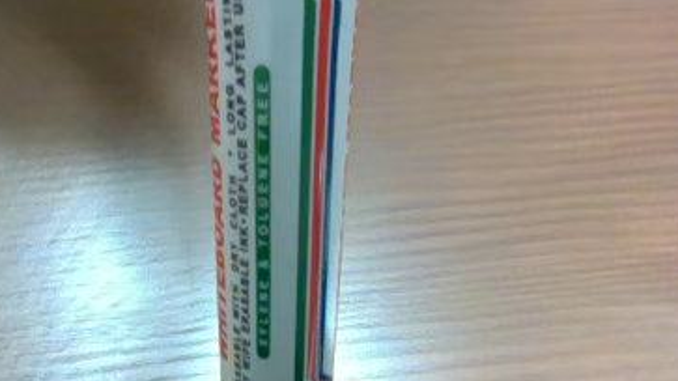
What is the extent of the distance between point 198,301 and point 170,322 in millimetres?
11

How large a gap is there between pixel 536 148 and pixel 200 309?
0.113 m

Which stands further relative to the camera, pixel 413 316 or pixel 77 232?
pixel 413 316

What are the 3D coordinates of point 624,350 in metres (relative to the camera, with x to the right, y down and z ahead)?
(0.103, 0.059, 0.231)

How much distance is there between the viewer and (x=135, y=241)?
0.537 feet

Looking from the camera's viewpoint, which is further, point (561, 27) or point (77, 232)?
point (561, 27)

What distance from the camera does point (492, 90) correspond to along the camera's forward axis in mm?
185

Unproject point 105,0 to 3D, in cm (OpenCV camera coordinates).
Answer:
(-5.7, -4.6, 14.6)

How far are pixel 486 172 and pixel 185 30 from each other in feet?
0.321

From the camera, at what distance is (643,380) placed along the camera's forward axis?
238 mm

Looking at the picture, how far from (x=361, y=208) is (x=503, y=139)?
0.047 meters

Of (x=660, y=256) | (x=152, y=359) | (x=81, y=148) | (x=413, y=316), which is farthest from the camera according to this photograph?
(x=660, y=256)

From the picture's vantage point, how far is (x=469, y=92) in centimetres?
18.3

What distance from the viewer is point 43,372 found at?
6.49 inches

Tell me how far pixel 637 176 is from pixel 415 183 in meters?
0.077

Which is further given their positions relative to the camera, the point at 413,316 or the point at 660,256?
the point at 660,256

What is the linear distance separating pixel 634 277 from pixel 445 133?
0.305 ft

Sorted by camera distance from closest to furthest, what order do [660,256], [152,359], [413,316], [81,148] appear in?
1. [81,148]
2. [152,359]
3. [413,316]
4. [660,256]

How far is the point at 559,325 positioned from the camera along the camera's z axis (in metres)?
0.218

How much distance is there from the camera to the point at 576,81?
193 mm

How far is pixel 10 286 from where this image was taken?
156 millimetres

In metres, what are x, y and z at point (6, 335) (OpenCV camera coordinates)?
(-0.094, 0.041, 0.159)

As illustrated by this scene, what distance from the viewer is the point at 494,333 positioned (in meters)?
0.211
